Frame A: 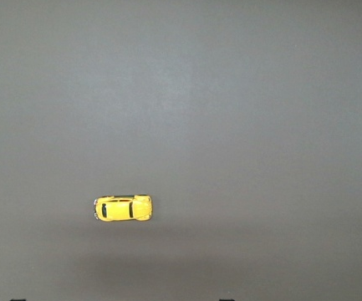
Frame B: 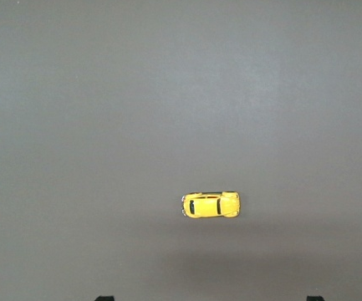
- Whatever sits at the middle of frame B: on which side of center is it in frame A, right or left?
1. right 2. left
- 2. left
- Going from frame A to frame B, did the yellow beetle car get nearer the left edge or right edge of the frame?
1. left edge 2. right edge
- 2. right edge
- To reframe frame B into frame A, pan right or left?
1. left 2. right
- 2. right
